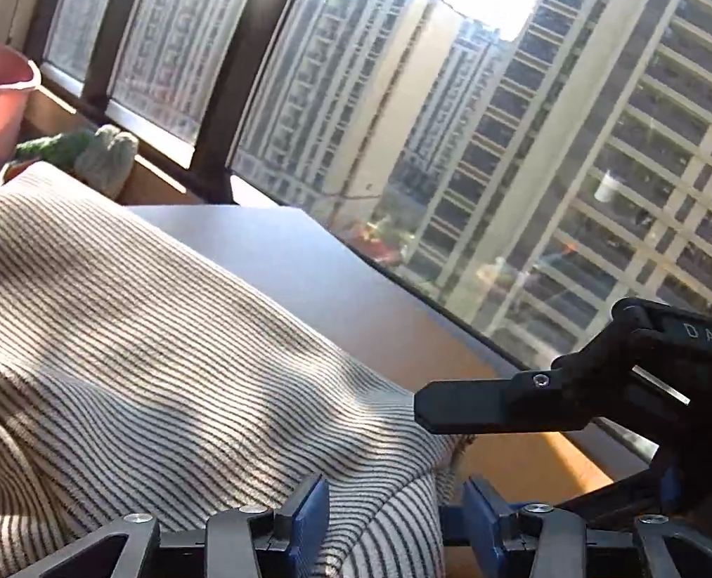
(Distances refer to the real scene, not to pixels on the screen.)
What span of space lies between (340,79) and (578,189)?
0.578 m

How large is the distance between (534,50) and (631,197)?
0.336 m

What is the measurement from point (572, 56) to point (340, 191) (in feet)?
1.916

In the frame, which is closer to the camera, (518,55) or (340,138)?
(518,55)

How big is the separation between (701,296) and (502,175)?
0.444 m

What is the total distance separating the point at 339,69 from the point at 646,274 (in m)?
0.784

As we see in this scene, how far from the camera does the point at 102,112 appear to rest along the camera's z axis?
148.2 centimetres

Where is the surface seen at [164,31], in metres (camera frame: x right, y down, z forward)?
(-0.591, -0.806, 1.394)

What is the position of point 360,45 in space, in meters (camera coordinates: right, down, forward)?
(0.003, -0.549, 1.083)

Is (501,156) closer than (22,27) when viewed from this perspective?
Yes

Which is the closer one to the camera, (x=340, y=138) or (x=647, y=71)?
(x=647, y=71)

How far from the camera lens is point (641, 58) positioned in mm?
776

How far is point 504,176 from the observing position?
976mm

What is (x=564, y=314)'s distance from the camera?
3.151ft

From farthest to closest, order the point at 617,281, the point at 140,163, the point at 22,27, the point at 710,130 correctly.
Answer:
the point at 22,27, the point at 140,163, the point at 617,281, the point at 710,130

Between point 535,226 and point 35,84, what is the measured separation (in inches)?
64.82

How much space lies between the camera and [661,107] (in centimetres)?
77.6

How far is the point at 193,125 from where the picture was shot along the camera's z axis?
54.07 inches

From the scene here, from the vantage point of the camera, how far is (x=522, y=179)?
0.957 m

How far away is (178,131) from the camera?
4.641 feet

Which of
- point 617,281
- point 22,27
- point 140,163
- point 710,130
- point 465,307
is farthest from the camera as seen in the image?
point 22,27

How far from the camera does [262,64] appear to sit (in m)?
1.196

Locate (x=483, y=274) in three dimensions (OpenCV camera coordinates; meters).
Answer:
(0.257, -0.033, 1.036)
